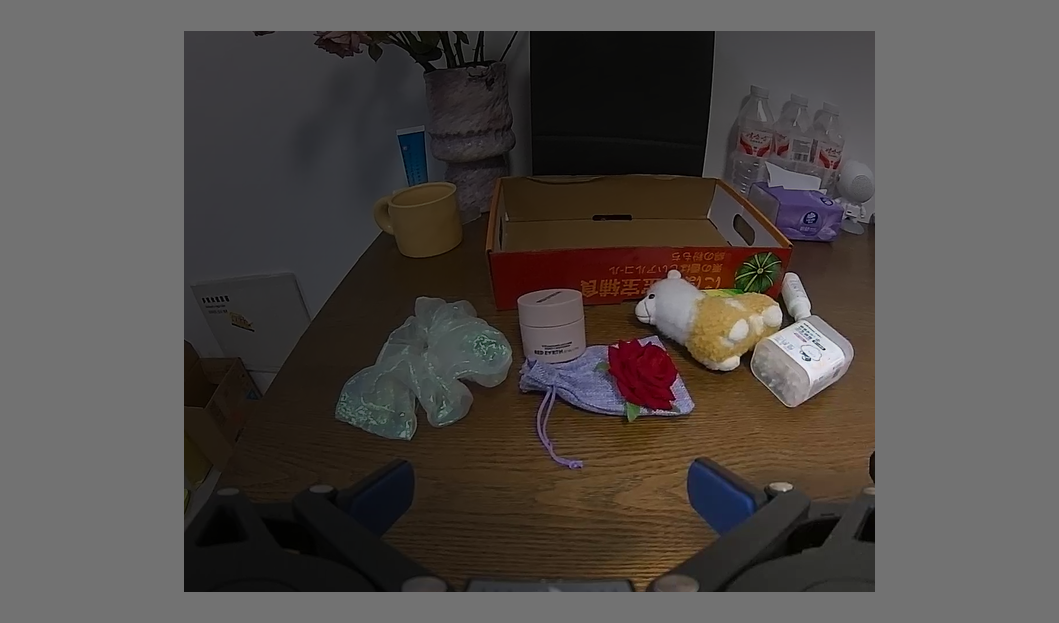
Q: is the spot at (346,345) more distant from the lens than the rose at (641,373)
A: Yes
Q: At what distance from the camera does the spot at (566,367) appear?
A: Approximately 34.7 centimeters
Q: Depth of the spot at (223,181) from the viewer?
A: Approximately 79.6 centimeters
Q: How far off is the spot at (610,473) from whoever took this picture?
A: Approximately 28.7 centimeters
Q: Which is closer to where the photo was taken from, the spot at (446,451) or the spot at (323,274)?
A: The spot at (446,451)
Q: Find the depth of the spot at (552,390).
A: Approximately 32.5 centimeters
